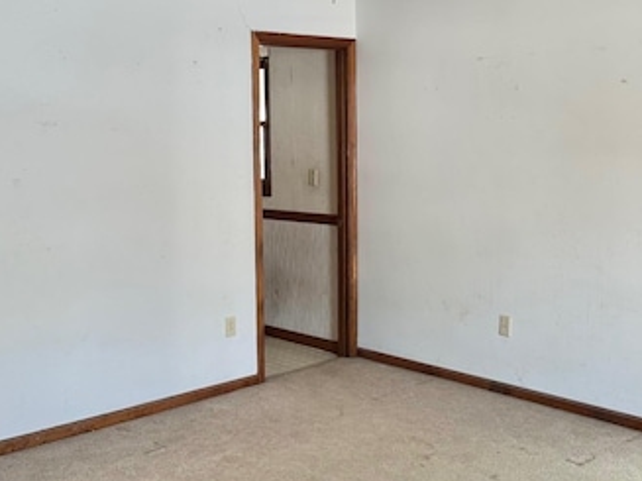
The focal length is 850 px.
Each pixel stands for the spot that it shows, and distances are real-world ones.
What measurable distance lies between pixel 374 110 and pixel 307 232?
3.30 ft

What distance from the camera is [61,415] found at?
13.3ft

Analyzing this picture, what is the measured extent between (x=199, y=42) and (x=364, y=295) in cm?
187

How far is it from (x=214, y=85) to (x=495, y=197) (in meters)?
1.59

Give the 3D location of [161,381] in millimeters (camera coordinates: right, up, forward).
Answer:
(-816, -726, 4422)

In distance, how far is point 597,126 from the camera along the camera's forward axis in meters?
4.03

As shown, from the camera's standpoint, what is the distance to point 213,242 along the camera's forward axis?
180 inches

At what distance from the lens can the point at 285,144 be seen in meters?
5.74

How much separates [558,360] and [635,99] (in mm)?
1353

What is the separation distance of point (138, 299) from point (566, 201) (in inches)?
85.8

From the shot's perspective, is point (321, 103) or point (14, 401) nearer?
point (14, 401)

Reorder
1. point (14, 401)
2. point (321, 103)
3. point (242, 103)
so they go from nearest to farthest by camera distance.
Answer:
point (14, 401) → point (242, 103) → point (321, 103)

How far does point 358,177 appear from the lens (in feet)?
17.2

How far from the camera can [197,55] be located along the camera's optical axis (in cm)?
438

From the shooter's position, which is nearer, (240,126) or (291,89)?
(240,126)

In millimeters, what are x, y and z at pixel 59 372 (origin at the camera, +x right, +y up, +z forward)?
(-1219, -614, 4035)

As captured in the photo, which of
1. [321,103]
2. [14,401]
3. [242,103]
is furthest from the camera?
[321,103]

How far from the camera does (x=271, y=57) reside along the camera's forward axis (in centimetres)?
576

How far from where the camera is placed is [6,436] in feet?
12.7

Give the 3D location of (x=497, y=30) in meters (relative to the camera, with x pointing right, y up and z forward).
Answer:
(0.92, 1.09, 4.40)

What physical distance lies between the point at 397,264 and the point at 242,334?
102 cm

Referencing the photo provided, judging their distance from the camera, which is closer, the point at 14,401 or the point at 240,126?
the point at 14,401

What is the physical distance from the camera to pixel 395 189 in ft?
16.5
